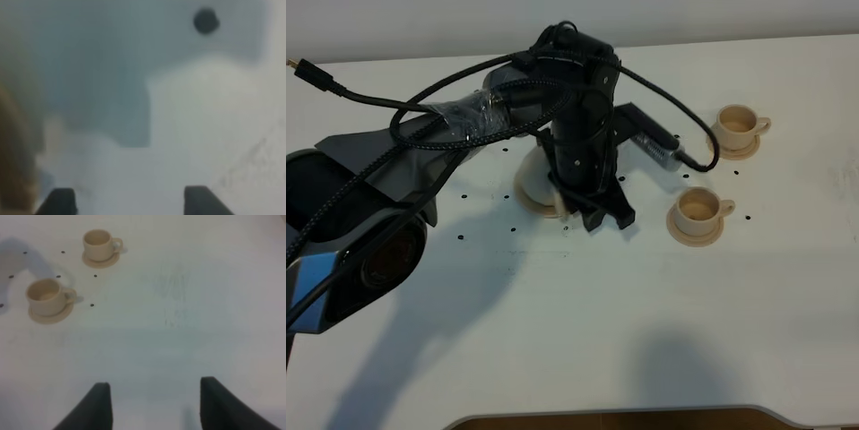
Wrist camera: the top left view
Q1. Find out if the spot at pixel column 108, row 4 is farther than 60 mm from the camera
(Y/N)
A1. Y

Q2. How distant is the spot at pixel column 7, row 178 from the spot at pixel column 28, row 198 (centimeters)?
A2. About 1.1 cm

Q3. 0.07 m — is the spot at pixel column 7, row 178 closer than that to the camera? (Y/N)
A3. N

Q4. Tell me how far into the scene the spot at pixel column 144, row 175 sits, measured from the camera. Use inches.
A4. About 6.5 in

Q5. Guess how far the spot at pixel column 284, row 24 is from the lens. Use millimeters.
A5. About 146 mm

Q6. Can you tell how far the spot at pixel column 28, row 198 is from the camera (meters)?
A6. About 0.162 m

